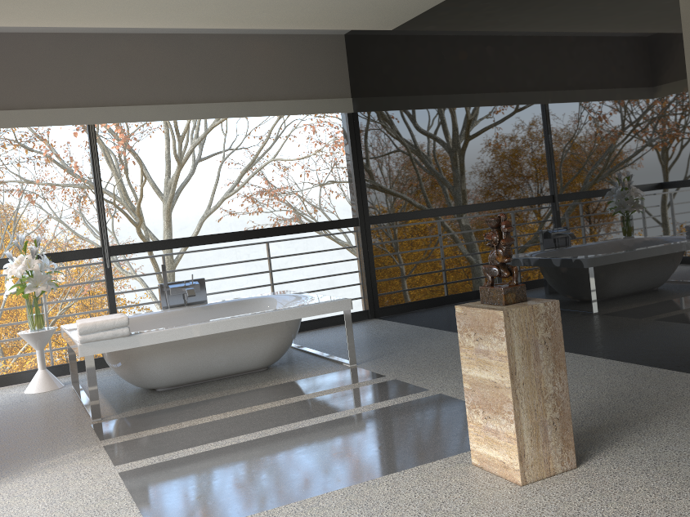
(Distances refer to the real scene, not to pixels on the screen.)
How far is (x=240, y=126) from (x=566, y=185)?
5144 mm

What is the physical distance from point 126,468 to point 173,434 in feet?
1.75

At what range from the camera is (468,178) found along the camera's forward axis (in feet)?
19.3

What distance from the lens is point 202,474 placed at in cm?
343

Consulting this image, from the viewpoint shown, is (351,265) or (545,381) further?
(351,265)

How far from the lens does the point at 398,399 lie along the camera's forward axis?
4373 millimetres

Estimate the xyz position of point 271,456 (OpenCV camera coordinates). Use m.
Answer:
(-0.36, 0.97, 3.59)

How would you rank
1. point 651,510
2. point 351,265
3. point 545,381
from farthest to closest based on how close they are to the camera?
point 351,265
point 545,381
point 651,510

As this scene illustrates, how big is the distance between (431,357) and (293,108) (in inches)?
122

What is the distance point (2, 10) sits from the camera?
16.0 feet

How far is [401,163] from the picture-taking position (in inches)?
268

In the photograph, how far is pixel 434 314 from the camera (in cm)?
663

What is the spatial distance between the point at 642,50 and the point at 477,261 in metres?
2.23

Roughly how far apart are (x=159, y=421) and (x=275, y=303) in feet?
6.32

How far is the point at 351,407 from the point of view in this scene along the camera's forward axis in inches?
170

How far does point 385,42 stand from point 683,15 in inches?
129

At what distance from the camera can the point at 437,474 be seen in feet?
10.2

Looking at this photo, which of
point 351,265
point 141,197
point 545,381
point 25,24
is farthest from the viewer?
point 141,197

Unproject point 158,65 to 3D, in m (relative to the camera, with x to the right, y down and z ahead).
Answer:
(-1.74, -1.79, 6.65)

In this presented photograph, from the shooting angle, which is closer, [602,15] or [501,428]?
[501,428]

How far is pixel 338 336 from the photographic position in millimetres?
6805

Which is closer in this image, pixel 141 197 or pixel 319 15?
pixel 319 15

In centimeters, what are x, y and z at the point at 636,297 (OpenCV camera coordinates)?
(180, 24, 452)
